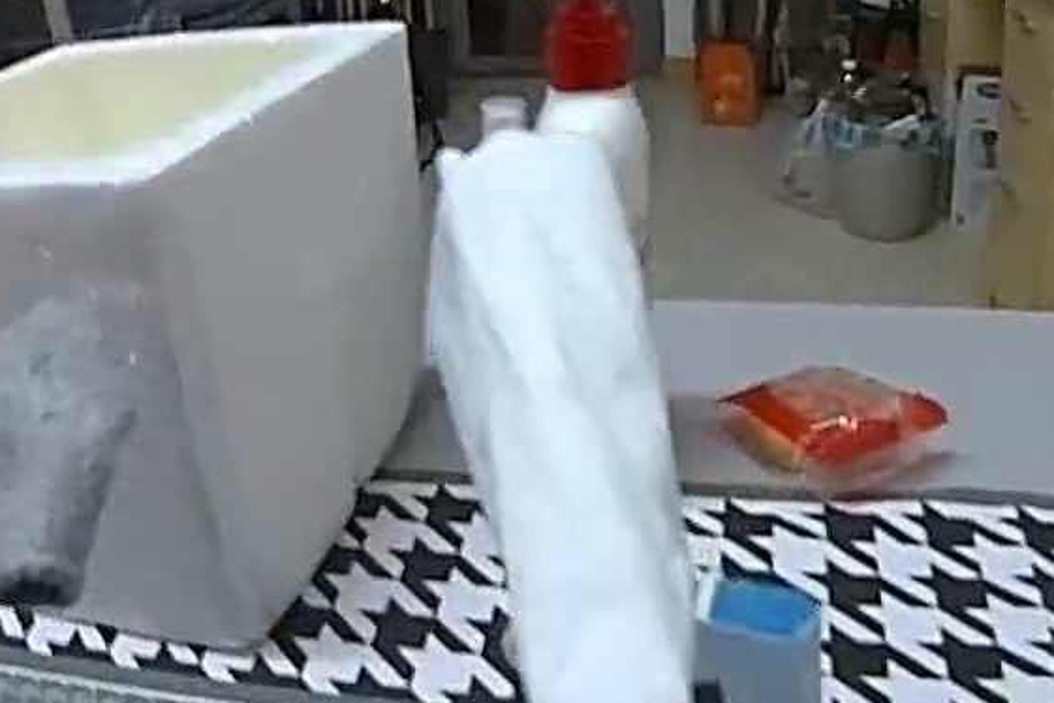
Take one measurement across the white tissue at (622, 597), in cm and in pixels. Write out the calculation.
True size: about 1.8 cm
Edges: (509, 623), (689, 583)
Apparent size = sqrt((689 - 509)^2 + (623 - 583)^2) = 184 px
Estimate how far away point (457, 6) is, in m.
3.888
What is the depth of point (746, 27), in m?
3.636
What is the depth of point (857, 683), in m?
0.334
